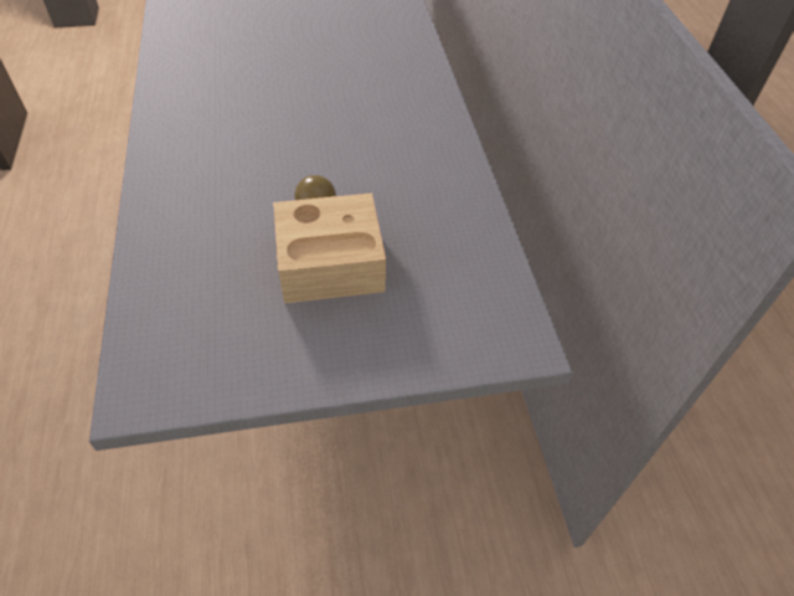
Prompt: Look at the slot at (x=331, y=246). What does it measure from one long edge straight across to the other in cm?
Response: 4.5

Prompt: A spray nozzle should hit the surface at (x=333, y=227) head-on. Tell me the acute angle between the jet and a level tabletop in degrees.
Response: 89

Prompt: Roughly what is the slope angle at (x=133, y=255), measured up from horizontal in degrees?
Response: 0

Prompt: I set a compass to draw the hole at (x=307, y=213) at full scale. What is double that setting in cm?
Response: 4.0

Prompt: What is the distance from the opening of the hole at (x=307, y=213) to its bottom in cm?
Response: 1.9

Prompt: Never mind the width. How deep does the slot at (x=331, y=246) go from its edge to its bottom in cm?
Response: 1.2

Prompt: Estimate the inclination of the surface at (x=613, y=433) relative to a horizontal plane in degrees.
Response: 90

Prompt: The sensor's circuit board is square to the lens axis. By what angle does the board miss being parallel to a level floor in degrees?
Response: 38

